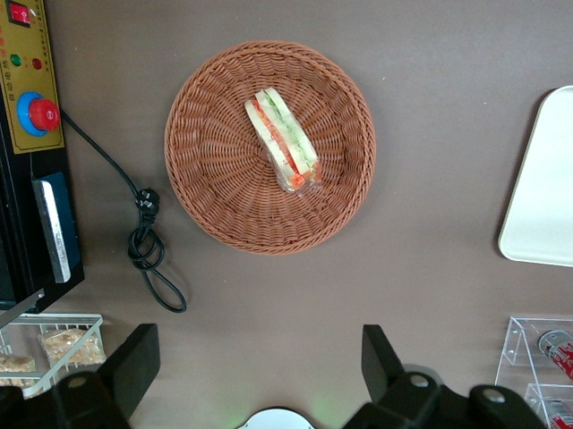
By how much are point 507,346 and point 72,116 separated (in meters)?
0.821

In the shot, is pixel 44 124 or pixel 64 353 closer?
pixel 44 124

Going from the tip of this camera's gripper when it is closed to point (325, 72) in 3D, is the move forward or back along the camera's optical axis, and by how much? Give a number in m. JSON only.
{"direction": "forward", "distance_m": 0.277}

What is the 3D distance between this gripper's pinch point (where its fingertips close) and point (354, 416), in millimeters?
85

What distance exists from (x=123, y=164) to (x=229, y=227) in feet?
0.655

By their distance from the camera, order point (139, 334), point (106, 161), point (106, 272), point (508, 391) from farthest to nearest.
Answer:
point (106, 272)
point (106, 161)
point (139, 334)
point (508, 391)

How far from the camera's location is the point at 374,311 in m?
0.607

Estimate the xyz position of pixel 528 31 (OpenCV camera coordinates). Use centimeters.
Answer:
(32.3, -25.3, 46.7)

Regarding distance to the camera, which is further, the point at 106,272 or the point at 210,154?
the point at 106,272

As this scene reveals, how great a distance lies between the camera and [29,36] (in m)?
0.448

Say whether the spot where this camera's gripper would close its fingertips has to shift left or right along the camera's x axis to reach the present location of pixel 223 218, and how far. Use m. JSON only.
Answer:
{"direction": "left", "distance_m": 0.089}

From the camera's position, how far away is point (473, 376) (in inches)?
25.08

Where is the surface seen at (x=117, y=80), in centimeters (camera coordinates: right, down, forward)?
(-25.4, -20.5, 51.2)

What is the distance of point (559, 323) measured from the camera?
594 millimetres

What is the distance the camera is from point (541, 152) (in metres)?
0.505

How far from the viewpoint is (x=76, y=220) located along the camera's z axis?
1.904 ft

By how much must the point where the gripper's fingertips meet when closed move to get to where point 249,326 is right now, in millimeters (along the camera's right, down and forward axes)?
(-60, 143, 466)

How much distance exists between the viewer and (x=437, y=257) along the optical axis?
1.872 feet

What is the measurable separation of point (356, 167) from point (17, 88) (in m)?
0.447

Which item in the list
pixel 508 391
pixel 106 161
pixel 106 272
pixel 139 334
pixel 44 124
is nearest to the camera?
pixel 508 391

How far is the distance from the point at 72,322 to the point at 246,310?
315 mm

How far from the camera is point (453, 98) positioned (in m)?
0.496

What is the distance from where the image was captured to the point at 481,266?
571 mm

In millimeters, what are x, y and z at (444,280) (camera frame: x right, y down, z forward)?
(262, 103, 582)

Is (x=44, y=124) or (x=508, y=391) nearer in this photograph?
(x=508, y=391)

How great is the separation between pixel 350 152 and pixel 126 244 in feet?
1.318

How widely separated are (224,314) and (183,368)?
151mm
